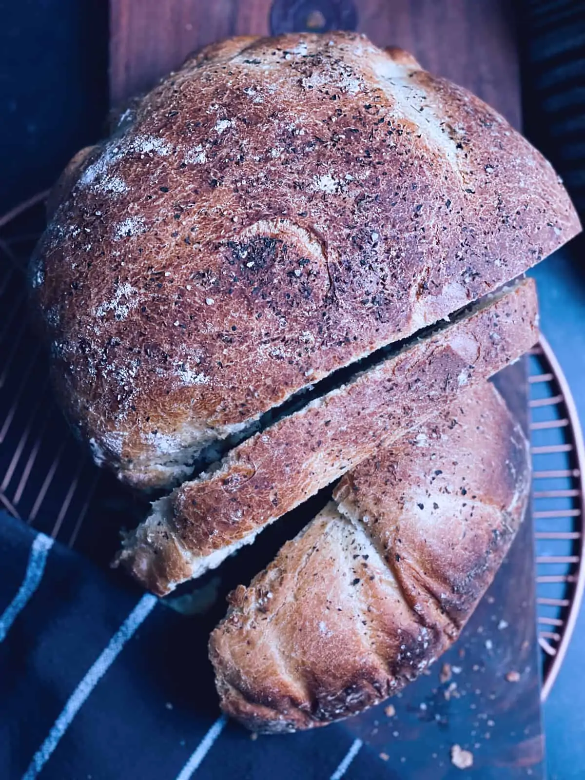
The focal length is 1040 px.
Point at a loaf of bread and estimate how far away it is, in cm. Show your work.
Position in the image: (272, 240)
Opposite edges: (54, 353), (502, 119)
Span in the image = sqrt((502 - 54)^2 + (353 - 119)^2) = 505 px
Real span: about 22.5 cm
Distance from the camera = focal length * real span / span in the image = 1040 * 22.5 / 505 = 46.3 cm
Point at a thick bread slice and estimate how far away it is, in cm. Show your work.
Position in the image: (323, 442)
Opposite edges: (130, 570), (536, 302)
Span in the image = sqrt((536 - 130)^2 + (570 - 302)^2) = 486 px
Real span: about 22.0 cm
Distance from the camera = focal length * real span / span in the image = 1040 * 22.0 / 486 = 47.1 cm
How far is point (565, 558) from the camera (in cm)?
63.9
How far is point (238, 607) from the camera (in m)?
0.489
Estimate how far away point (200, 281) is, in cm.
45.1
